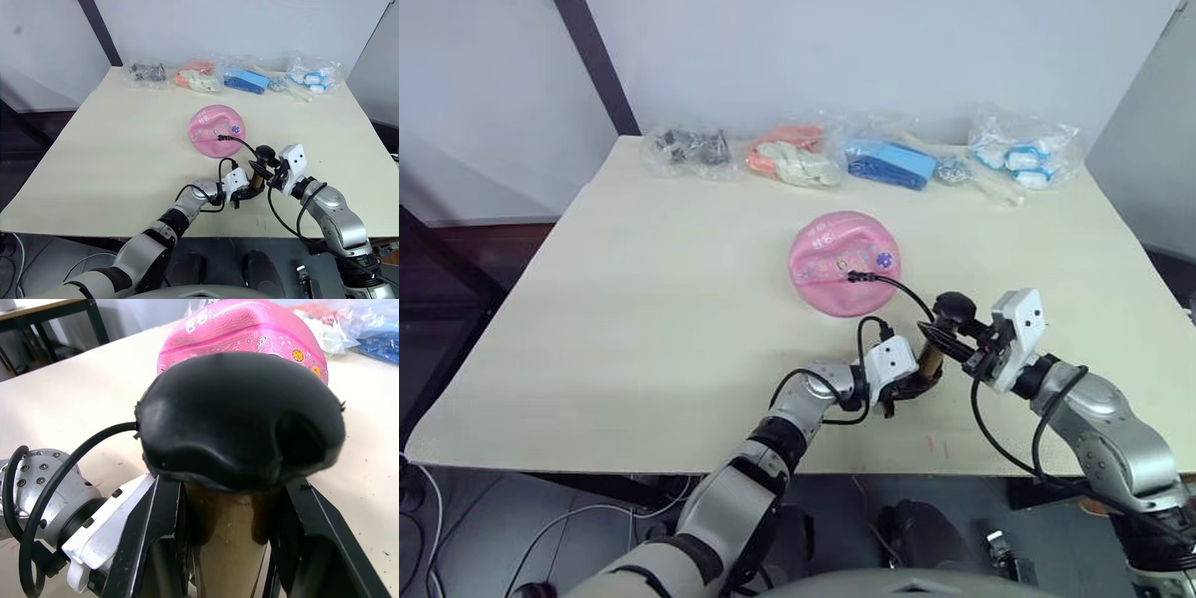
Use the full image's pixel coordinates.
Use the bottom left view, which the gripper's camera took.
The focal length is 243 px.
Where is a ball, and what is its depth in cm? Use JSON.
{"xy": [249, 336], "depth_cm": 16.5}
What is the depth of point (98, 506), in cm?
17.0
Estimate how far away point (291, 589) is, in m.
0.065
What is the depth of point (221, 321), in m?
0.169
